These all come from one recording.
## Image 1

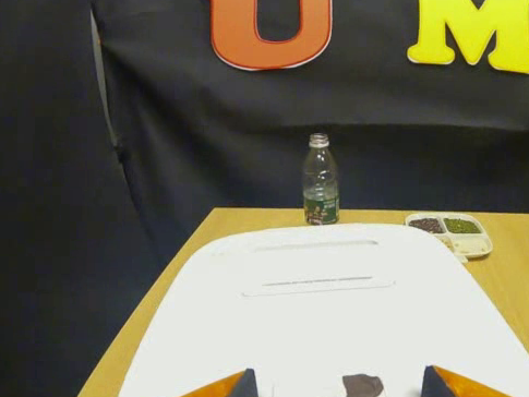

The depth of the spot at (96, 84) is 75 cm.
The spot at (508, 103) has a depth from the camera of 63 cm.
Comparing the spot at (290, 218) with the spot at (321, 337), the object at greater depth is the spot at (290, 218).
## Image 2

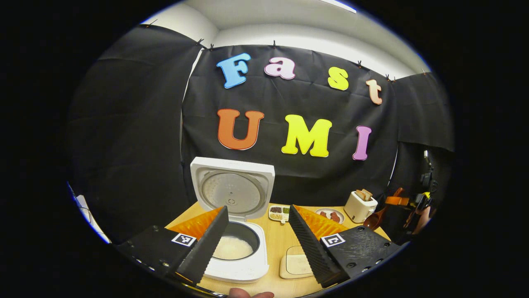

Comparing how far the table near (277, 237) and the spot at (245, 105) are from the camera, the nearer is the table near (277, 237).
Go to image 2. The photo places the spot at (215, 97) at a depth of 83 cm.
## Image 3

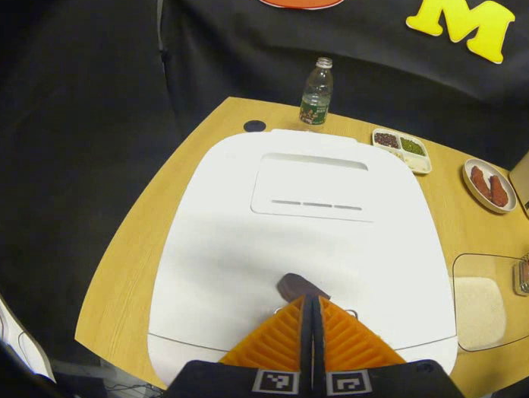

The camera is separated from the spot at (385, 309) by 13 cm.
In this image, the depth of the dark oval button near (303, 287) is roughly 14 cm.
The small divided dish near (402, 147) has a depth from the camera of 50 cm.
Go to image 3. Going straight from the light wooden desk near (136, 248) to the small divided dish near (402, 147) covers 60 cm.
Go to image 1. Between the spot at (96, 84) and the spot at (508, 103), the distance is 98 cm.
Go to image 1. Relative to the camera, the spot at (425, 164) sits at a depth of 72 cm.
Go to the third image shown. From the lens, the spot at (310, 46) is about 53 cm away.
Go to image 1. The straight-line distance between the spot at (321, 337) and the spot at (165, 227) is 79 cm.
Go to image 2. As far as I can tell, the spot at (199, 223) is 9 cm from the camera.
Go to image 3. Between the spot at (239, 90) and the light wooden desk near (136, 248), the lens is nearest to the light wooden desk near (136, 248).
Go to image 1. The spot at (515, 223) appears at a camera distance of 57 cm.
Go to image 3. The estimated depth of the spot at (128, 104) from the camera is 62 cm.
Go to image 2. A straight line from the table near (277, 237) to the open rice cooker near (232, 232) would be 21 cm long.
